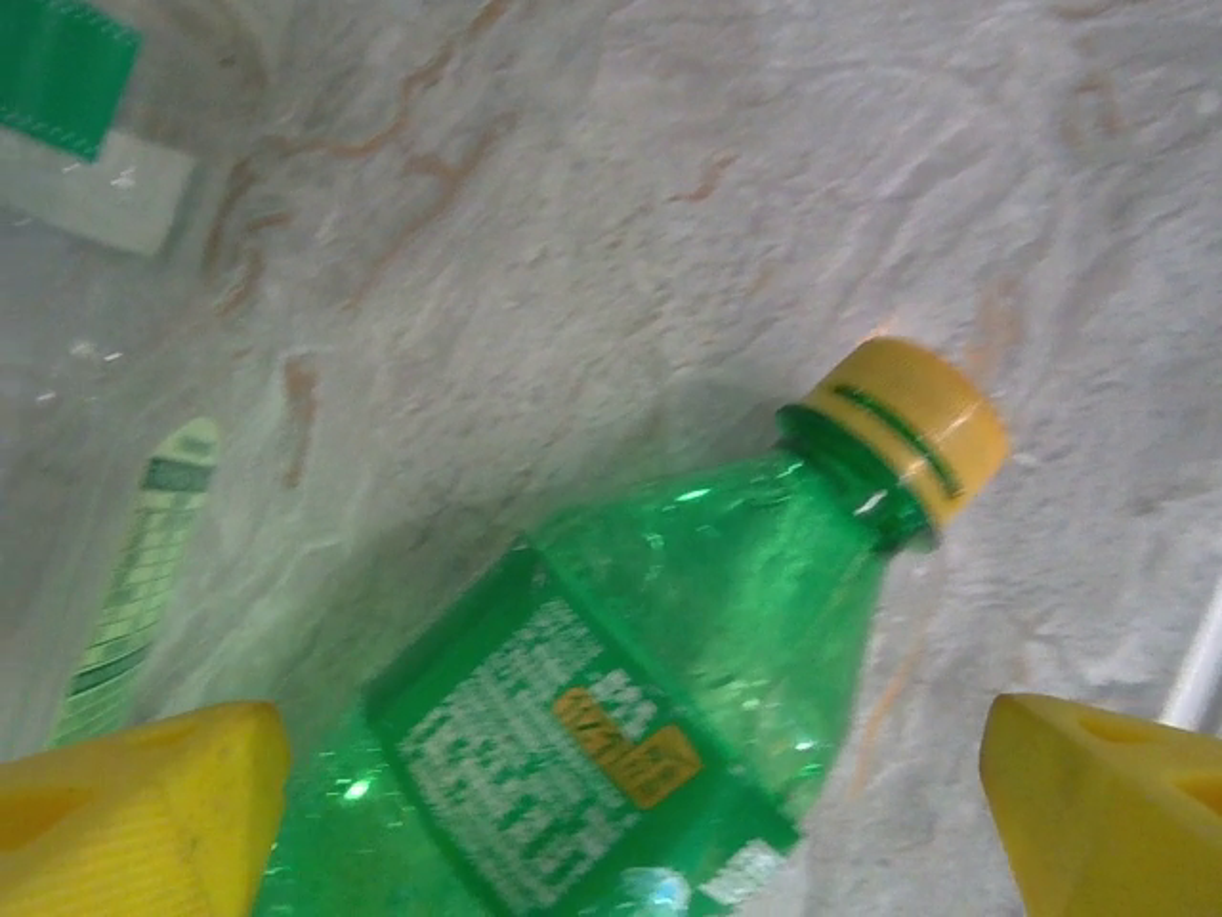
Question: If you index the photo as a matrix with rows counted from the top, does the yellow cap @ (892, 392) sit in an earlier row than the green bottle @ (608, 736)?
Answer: yes

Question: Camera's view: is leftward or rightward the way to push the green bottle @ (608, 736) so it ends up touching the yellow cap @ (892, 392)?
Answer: rightward

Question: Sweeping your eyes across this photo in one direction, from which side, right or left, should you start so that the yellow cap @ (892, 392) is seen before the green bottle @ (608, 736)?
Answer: right

